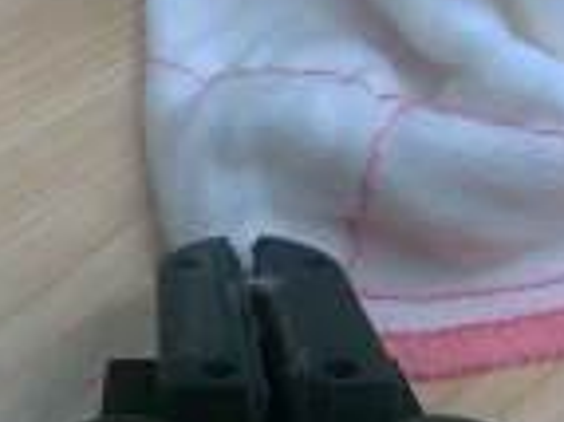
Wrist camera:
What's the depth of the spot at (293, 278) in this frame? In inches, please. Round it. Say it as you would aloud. four inches
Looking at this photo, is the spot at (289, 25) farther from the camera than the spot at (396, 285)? yes
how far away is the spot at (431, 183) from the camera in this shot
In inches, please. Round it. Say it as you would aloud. four inches
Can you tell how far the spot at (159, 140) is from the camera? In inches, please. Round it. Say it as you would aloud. five inches
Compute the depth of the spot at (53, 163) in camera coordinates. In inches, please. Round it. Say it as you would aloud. five inches
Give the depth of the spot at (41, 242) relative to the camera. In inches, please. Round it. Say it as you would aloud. five inches
